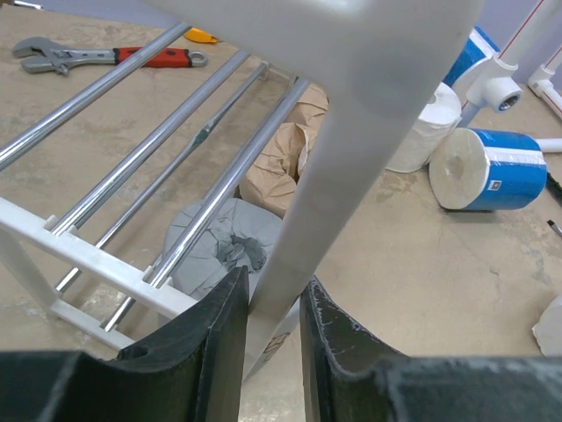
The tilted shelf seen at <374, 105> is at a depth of 0.070 metres.
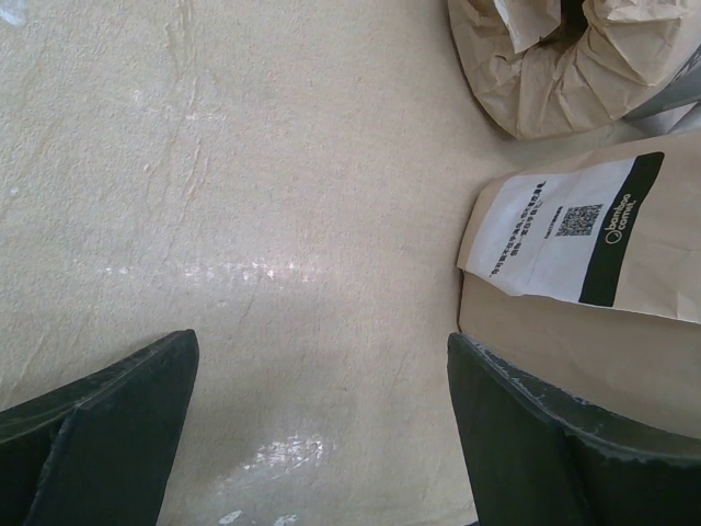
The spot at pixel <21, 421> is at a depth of 0.079 metres.
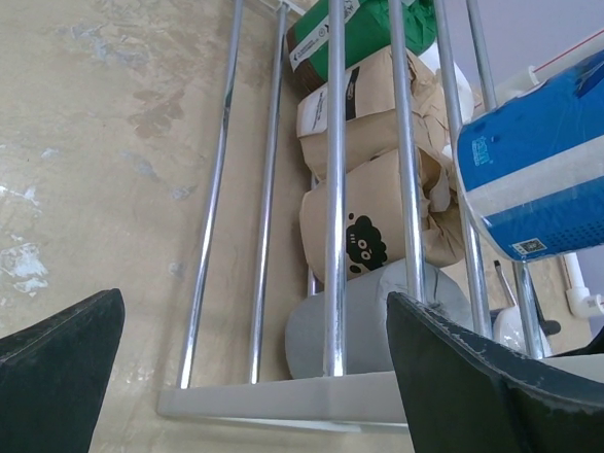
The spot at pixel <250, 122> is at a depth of 0.466 metres.
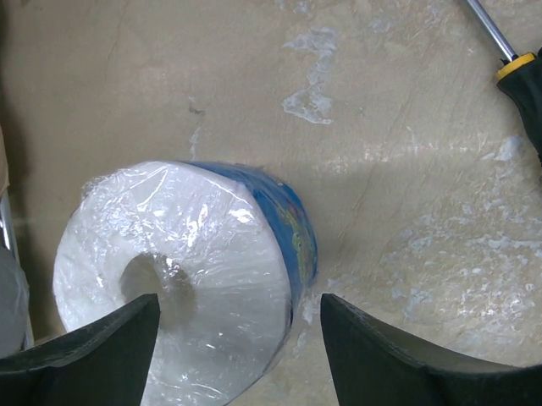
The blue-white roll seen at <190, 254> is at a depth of 0.143 metres.
